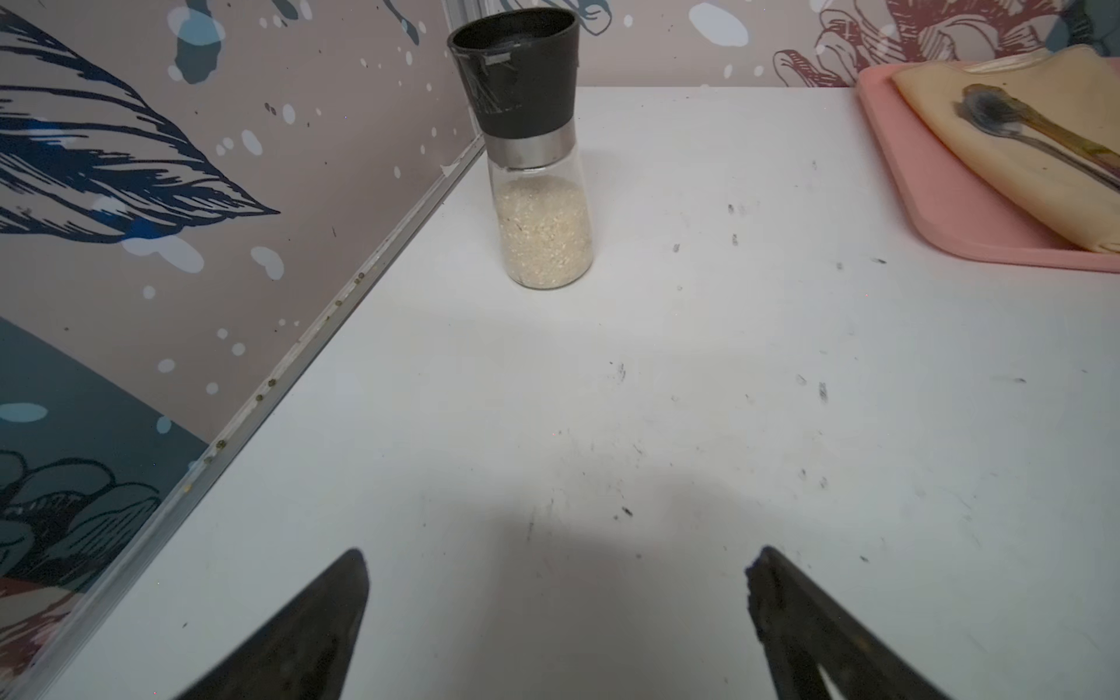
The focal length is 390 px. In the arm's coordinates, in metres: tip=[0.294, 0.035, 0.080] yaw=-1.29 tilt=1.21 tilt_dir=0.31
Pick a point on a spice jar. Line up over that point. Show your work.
Spice jar: pixel (515, 52)
Where the gripper would land: (574, 622)
Offset right in the picture ≈ -0.012 m
Offset up in the picture ≈ 0.167 m
Picture right, in the arm's axes = (cos(yaw), sin(yaw)) = (cos(-1.29), sin(-1.29)) = (0.277, -0.961)
Picture up, in the arm's axes = (-sin(yaw), cos(yaw)) = (0.961, 0.277)
Move = offset right × picture right + offset up × picture up = -0.012 × (0.277, -0.961) + 0.167 × (0.961, 0.277) = (0.157, 0.058) m
Goal = tip + move = (0.294, 0.035) + (0.157, 0.058) = (0.451, 0.093) m
Distance to move = √(0.157² + 0.058²) = 0.167 m
Already lined up (within 0.02 m)? 0.167 ≥ 0.02, so no
